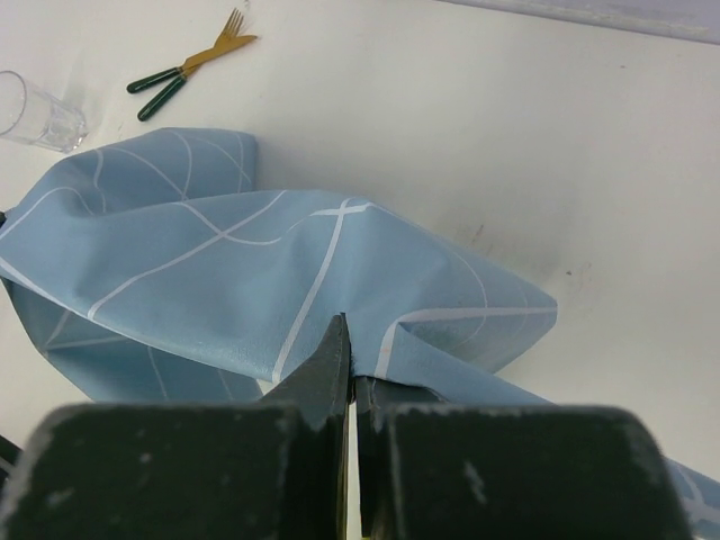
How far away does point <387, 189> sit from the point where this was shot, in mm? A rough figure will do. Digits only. 478
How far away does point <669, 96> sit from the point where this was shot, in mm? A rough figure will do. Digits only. 410
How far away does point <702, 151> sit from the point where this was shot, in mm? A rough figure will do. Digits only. 399
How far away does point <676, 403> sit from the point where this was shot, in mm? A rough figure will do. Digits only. 386
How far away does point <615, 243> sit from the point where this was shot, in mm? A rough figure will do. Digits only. 412
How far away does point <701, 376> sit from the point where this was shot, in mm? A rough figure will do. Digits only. 383
